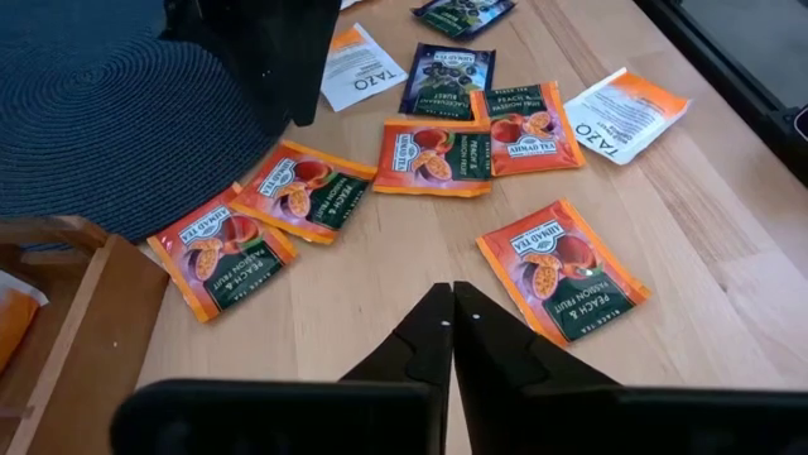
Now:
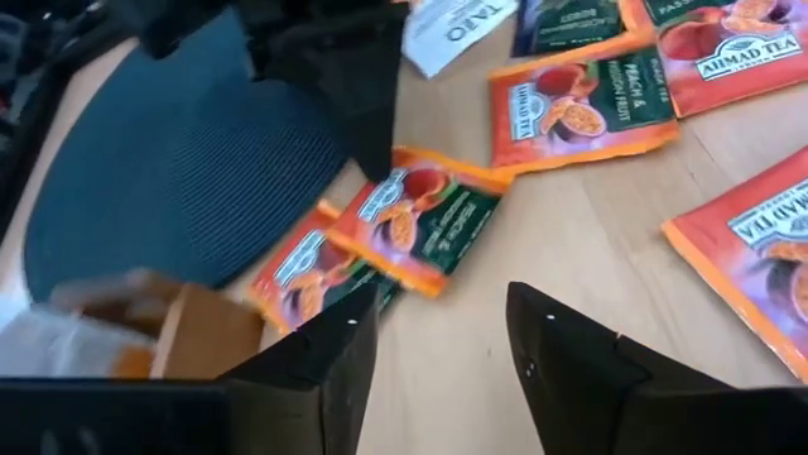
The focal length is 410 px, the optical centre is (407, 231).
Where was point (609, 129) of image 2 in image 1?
[452, 178]
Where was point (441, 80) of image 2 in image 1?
[344, 115]
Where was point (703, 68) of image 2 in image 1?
[510, 149]
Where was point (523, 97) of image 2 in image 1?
[404, 143]
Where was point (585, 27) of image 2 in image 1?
[448, 105]
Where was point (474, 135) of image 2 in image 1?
[365, 161]
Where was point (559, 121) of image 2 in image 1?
[424, 165]
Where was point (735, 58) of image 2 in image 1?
[526, 147]
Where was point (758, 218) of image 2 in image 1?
[524, 239]
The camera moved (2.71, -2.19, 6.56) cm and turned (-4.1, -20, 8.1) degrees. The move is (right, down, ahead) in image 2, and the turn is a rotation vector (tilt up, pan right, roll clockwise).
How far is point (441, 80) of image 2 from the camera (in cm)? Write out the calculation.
Same point in image 1: (344, 115)
Lens distortion: small
Without the rotation = (344, 115) rotated by (4.1, 20, -8.1) degrees = (470, 82)
Shift in x = 470 - 441 = 29 px
Pixels from centre = 470 - 407 = 63 px
Depth = (focal length · move right - pixels from centre · move ahead) / shift = (410 · 2.71 - 63 · 6.56) / 29 = (1111.1 - 413.28) / 29 = 697.82 / 29 = 24.1 cm
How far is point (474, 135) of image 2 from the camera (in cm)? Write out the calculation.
Same point in image 1: (365, 161)
Lens distortion: small
Without the rotation = (365, 161) rotated by (4.1, 20, -8.1) degrees = (498, 125)
Shift in x = 498 - 474 = 24 px
Pixels from centre = 498 - 407 = 91 px
Depth = (focal length · move right - pixels from centre · move ahead) / shift = (410 · 2.71 - 91 · 6.56) / 24 = (1111.1 - 596.96) / 24 = 514.14 / 24 = 21.4 cm
